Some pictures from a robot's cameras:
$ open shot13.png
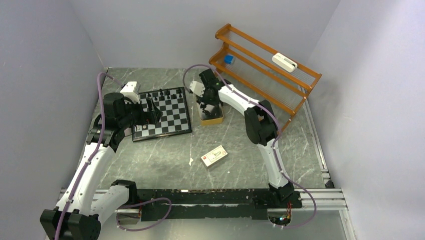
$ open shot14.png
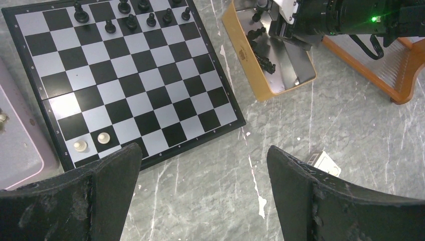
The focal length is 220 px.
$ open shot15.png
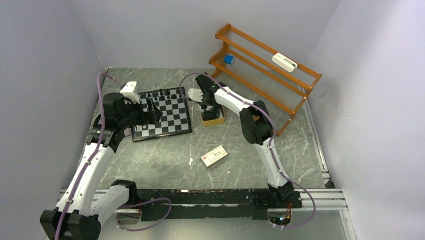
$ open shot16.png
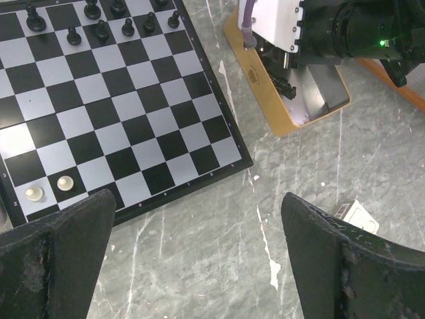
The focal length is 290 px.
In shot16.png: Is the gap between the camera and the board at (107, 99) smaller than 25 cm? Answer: no
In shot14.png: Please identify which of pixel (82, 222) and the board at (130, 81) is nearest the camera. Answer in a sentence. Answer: Of pixel (82, 222) and the board at (130, 81), the one in front from the camera's view is pixel (82, 222).
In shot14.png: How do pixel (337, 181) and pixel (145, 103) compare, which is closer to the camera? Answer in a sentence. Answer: Of pixel (337, 181) and pixel (145, 103), nearest the camera position is pixel (337, 181).
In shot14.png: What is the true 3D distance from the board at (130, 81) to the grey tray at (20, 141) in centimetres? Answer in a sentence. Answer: The real-world distance between the board at (130, 81) and the grey tray at (20, 141) is approximately 16.7 cm.
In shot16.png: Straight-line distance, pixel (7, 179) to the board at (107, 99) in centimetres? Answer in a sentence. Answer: The segment joining pixel (7, 179) and the board at (107, 99) has a length of 13.5 cm.
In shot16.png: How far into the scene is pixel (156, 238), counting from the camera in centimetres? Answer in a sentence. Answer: The scene depth at pixel (156, 238) is 34.5 cm.
